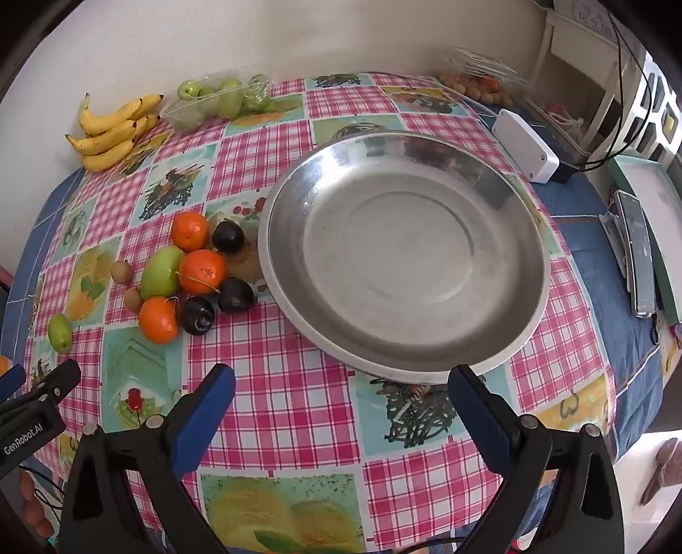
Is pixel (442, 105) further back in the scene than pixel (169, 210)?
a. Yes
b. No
a
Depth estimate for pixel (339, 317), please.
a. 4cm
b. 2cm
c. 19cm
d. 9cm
c
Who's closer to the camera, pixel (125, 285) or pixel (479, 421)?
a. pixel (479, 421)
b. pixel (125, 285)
a
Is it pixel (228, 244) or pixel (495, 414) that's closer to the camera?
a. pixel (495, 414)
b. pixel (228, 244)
a
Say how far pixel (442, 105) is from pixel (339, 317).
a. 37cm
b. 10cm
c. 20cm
a
